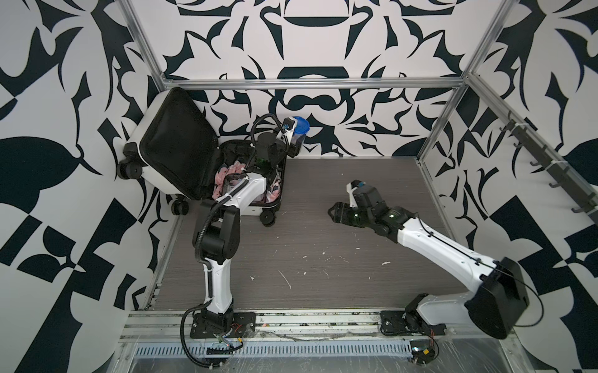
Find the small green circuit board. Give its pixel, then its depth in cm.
(422, 351), 71.3 cm
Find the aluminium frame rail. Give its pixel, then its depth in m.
(450, 82), 0.970 m
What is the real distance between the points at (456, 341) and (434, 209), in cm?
52.9
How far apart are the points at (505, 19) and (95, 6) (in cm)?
126.0
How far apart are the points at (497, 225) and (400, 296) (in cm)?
40.6
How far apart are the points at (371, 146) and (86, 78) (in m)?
1.13
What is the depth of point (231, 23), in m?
0.81
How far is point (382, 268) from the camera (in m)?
0.88
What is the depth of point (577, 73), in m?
0.58
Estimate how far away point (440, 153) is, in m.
1.14
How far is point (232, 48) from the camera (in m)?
0.87
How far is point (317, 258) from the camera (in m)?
0.90
